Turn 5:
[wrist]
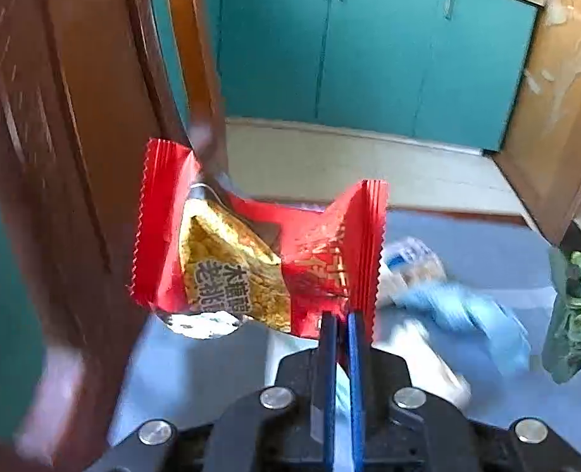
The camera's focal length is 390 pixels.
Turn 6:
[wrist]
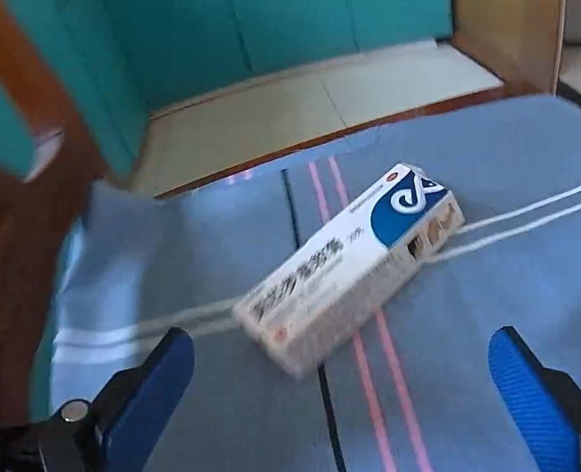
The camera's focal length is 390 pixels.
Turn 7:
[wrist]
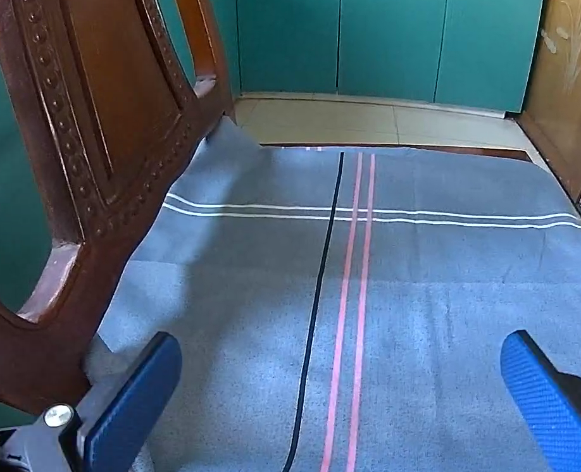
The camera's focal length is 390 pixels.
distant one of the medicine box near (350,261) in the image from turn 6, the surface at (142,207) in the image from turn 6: The surface at (142,207) in the image from turn 6
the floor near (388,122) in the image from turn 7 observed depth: 62.7 inches
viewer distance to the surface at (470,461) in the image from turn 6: 5.6 inches
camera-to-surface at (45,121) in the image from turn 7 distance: 8.2 inches
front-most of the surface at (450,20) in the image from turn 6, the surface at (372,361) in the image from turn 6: The surface at (372,361) in the image from turn 6
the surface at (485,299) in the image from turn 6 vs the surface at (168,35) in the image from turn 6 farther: The surface at (168,35) in the image from turn 6
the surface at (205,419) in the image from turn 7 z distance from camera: 9.7 inches
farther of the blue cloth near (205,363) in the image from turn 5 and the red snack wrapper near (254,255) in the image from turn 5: The blue cloth
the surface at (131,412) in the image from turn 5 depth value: 10.3 inches
